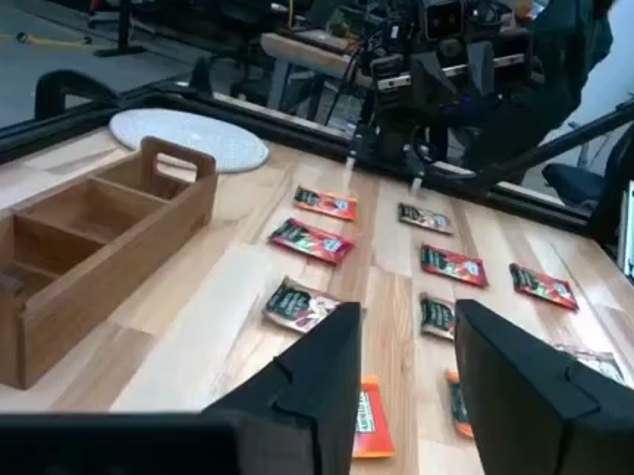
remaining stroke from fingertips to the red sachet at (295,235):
0.361 m
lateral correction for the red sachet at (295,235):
left
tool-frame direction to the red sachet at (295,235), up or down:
down
